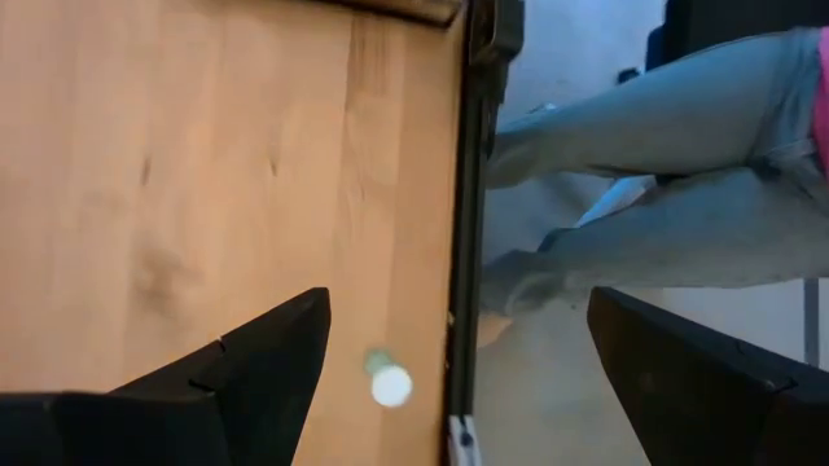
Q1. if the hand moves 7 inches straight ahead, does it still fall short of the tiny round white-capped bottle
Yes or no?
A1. No

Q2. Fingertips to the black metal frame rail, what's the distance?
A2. 10.0 inches

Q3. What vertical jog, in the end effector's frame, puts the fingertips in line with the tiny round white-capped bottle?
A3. 5.1 inches down

